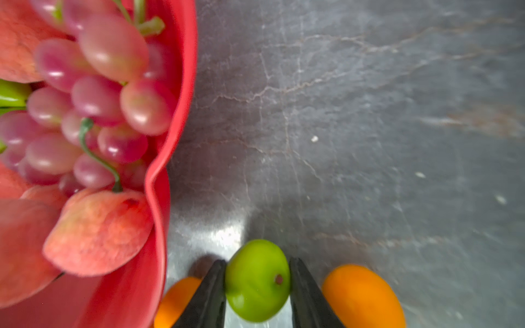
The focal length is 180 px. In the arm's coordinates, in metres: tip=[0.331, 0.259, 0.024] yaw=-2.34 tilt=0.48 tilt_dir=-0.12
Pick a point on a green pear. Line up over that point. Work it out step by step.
Green pear: pixel (257, 283)
Spot straight below the gripper: (254, 267)
Offset right in the picture ≈ 0.007 m
Offset up in the picture ≈ 0.006 m, ignoring height (the point only appears below the landing spot because of the viewpoint)
Picture right, in the arm's axes = (cos(yaw), sin(yaw)) = (cos(-2.34), sin(-2.34)) = (-0.696, -0.718)
Picture up, in the arm's axes = (-sin(yaw), cos(yaw)) = (0.718, -0.696)
Move = offset right × picture right + offset up × picture up = 0.007 × (-0.696, -0.718) + 0.006 × (0.718, -0.696) = (-0.001, -0.009) m
Goal = tip + move = (0.331, 0.259) + (-0.001, -0.009) = (0.330, 0.250) m
Distance to move = √((-0.001)² + (-0.009)²) = 0.009 m
Already lined up (within 0.02 m)? 0.009 < 0.02, so yes
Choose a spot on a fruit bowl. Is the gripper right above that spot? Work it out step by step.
Fruit bowl: pixel (186, 71)
Spot straight below the gripper: (254, 267)
Offset right in the picture ≈ -0.006 m
Offset up in the picture ≈ 0.076 m
Picture right, in the arm's axes = (cos(yaw), sin(yaw)) = (cos(-2.34), sin(-2.34)) = (-0.696, -0.718)
Picture up, in the arm's axes = (-sin(yaw), cos(yaw)) = (0.718, -0.696)
Move = offset right × picture right + offset up × picture up = -0.006 × (-0.696, -0.718) + 0.076 × (0.718, -0.696) = (0.059, -0.049) m
Goal = tip + move = (0.331, 0.259) + (0.059, -0.049) = (0.390, 0.210) m
Distance to move = √(0.059² + (-0.049)²) = 0.077 m
Lined up (within 0.02 m)? 0.077 ≥ 0.02, so no
